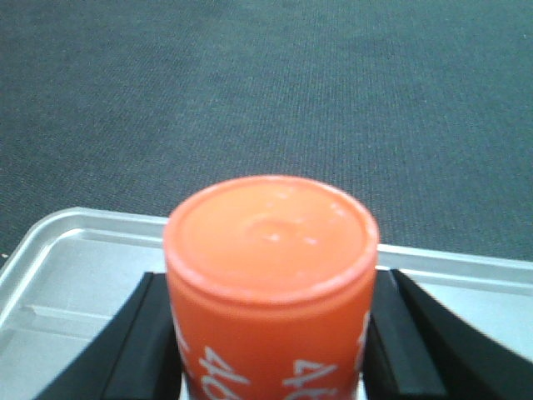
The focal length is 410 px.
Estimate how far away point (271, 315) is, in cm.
7.1
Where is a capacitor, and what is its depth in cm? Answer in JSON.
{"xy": [271, 251], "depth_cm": 7.8}
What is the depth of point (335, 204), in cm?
8.8
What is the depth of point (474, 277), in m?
0.176
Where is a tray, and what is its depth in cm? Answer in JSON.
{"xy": [76, 267], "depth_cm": 17.2}
